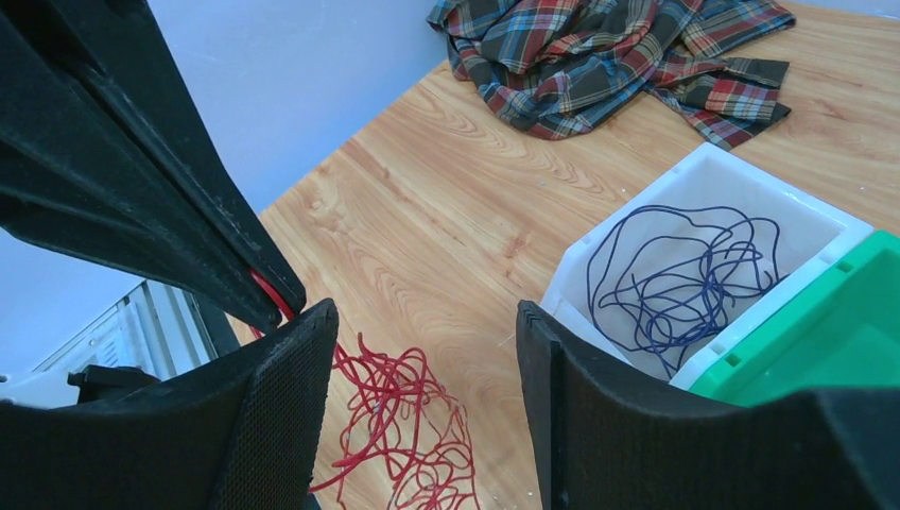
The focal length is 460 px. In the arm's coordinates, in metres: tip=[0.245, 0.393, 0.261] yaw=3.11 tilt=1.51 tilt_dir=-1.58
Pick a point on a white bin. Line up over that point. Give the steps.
White bin: at (732, 175)
Going straight down, the gripper lands at: (545, 467)
Gap right in the picture: about 0.171 m
Gap up in the picture: about 0.171 m
Picture right, in the arm's axes = (cos(yaw), sin(yaw)) = (cos(3.11), sin(3.11)) = (-1.000, 0.032)
Picture up, in the arm's axes = (-sin(yaw), cos(yaw)) = (-0.032, -1.000)
Move = gap right * picture right + gap up * picture up = 0.171 * (-1.000, 0.032) + 0.171 * (-0.032, -1.000) = (-0.176, -0.166) m
Target = tip + move = (0.245, 0.393) + (-0.176, -0.166) = (0.069, 0.227) m
Length of the move = sqrt((-0.176)^2 + (-0.166)^2) = 0.242 m
Lined up to begin with (within 0.02 m)? 0.242 >= 0.02, so no
